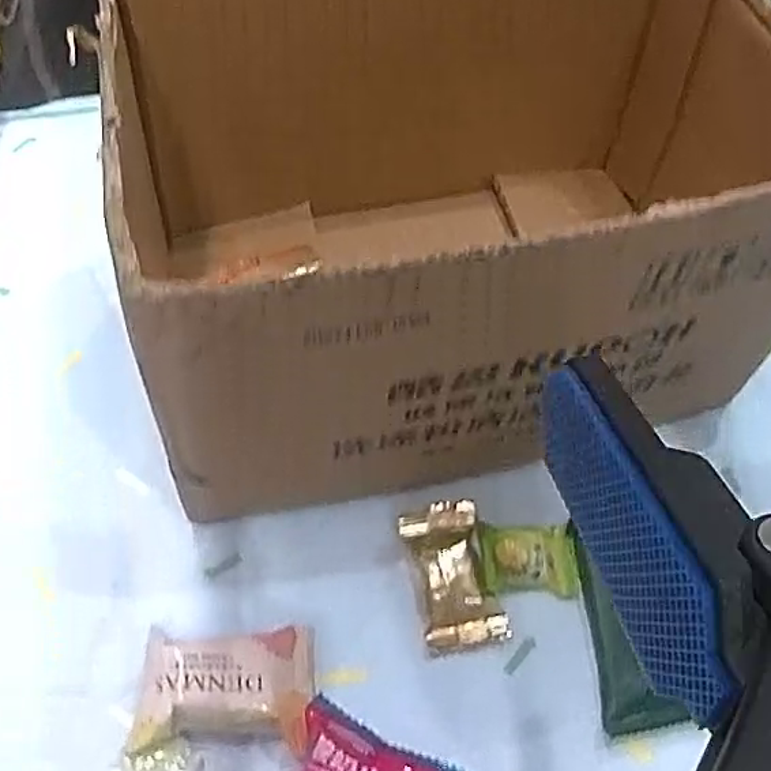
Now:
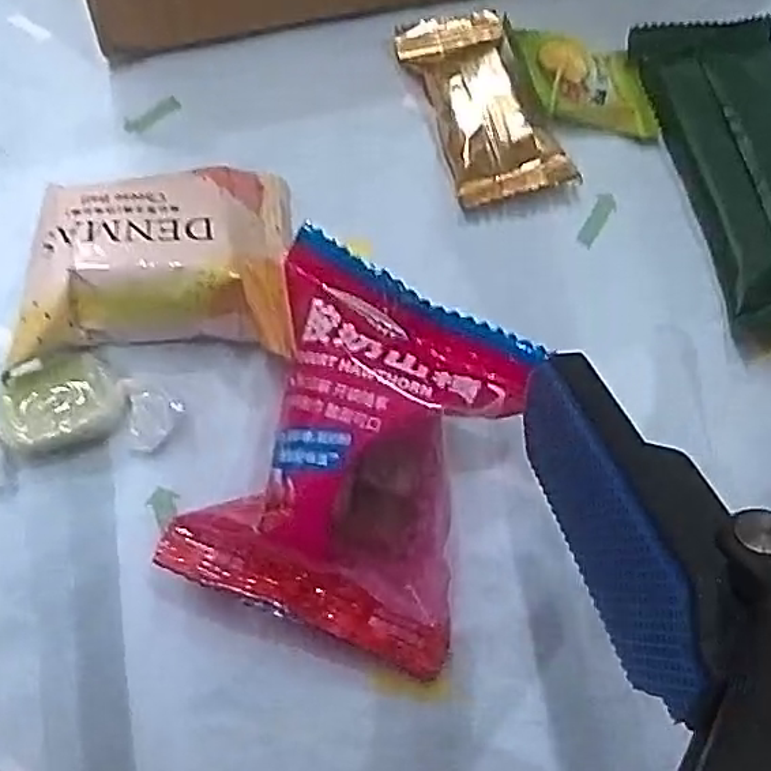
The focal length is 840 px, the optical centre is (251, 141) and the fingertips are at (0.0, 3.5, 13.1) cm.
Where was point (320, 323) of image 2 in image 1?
[322, 750]
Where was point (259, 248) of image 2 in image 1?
[290, 684]
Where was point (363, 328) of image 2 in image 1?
[348, 752]
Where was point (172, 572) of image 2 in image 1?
out of view
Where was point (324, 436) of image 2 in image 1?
out of view
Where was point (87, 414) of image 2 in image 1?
out of view
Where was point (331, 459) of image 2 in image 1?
out of view
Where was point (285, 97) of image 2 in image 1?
[315, 557]
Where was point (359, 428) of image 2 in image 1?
out of view
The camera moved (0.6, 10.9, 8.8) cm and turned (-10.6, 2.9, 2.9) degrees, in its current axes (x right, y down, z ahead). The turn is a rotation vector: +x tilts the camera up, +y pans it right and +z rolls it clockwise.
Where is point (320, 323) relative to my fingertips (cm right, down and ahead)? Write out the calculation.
Match in image 1: (322, 750)
Lens distortion: too large to triangulate
Depth ≈ 14.5 cm
Right of the camera = (x − centre x) × depth ÷ focal length = (320 − 251) × 14.5 ÷ 840 = 1.2 cm
Down from the camera = (y − centre y) × depth ÷ focal length = (323 − 141) × 14.5 ÷ 840 = 3.1 cm
Offset = (right, down, depth) − fingertips = (1.2, 3.1, 14.5) − (0.0, 3.5, 13.1) = (1.2, -0.4, 1.4) cm
Between the fingers? maybe
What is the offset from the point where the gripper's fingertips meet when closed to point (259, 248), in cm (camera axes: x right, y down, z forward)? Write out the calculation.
Match in image 1: (290, 684)
Lens distortion: too large to triangulate
Depth ≈ 16.8 cm
Right of the camera = (x − centre x) × depth ÷ focal length = (259 − 251) × 16.8 ÷ 840 = 0.2 cm
Down from the camera = (y − centre y) × depth ÷ focal length = (248 − 141) × 16.8 ÷ 840 = 2.1 cm
Offset = (right, down, depth) − fingertips = (0.2, 2.1, 16.8) − (0.0, 3.5, 13.1) = (0.2, -1.4, 3.7) cm
Between the fingers? no
